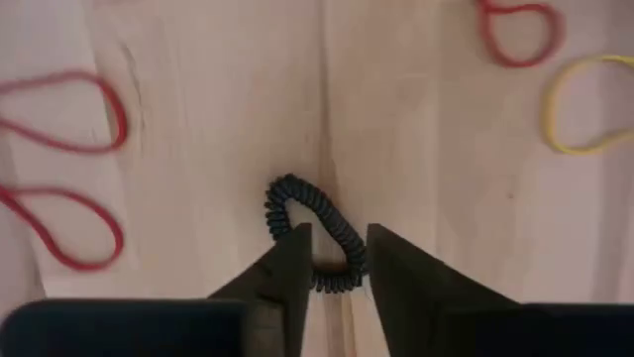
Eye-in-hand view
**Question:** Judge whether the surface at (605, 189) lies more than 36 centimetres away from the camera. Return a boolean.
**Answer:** false

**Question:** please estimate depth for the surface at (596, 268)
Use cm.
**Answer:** 15.4

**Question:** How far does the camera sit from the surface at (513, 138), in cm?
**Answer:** 13.9

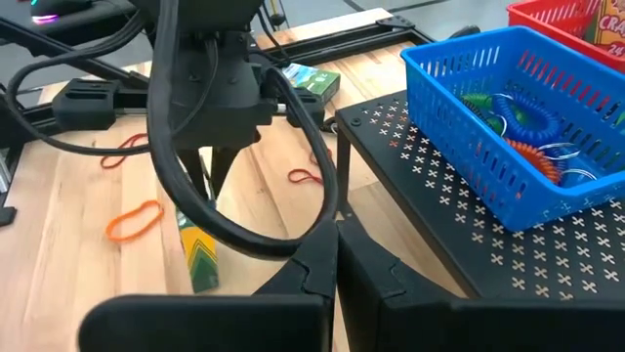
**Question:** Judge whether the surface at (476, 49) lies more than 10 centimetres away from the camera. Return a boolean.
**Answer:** true

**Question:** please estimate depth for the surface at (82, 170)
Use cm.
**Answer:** 45.3

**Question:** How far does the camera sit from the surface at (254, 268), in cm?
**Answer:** 33.6

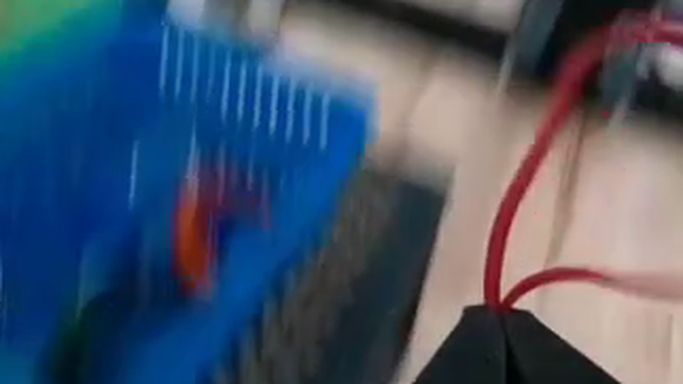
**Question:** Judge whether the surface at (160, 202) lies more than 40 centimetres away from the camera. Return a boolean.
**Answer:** false

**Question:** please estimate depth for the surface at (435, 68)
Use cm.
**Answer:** 62.8

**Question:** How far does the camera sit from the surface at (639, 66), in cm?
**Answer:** 61.2

